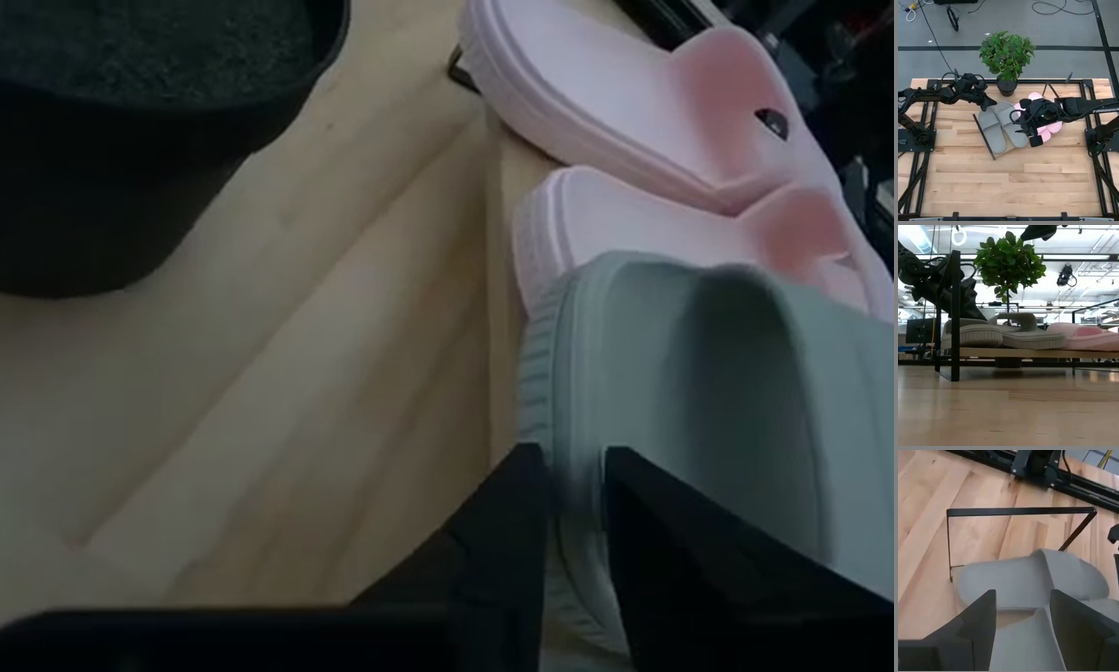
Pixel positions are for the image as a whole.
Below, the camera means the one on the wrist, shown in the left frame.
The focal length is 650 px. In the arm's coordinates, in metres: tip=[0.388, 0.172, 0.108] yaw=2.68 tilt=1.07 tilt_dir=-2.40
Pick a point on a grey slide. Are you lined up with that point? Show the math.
Grey slide: pixel (774, 444)
Where the gripper would land if it went straight down: (551, 495)
Error right in the picture ≈ 0.053 m
Error up in the picture ≈ 0.021 m
Picture right, in the arm's axes = (cos(yaw), sin(yaw)) = (cos(2.68), sin(2.68)) = (-0.895, 0.445)
Picture up, in the arm's axes = (-sin(yaw), cos(yaw)) = (-0.445, -0.895)
Move = error right × picture right + error up × picture up = 0.053 × (-0.895, 0.445) + 0.021 × (-0.445, -0.895) = (-0.057, 0.005) m
Target = tip + move = (0.388, 0.172) + (-0.057, 0.005) = (0.331, 0.177) m
Distance to move = √((-0.057)² + 0.005²) = 0.057 m
Lined up (within 0.02 m)? 0.057 ≥ 0.02, so no
